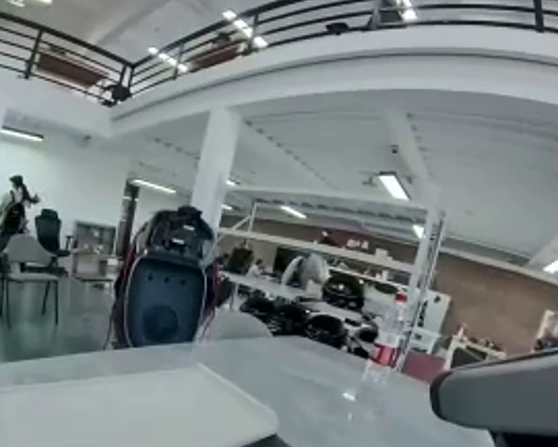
How far apart are point [277, 381] and the spot at [127, 433] in real space, point to point in feet? Digits only. -> 1.4
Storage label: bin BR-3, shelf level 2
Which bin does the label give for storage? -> Bin BR-3
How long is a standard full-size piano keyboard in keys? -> A standard full-size piano keyboard is 88 keys long.
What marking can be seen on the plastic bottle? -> It has a red and white label around it.
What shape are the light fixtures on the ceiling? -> Long, thin rectangles
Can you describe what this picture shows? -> It shows a large indoor workspace with a table in front, shelves full of items behind it, chairs to the left and a railed balcony above.
If you measured straight from point [263, 108] to point [3, 174] with a ruler, what would you get in feet? Digits only. -> 13.4
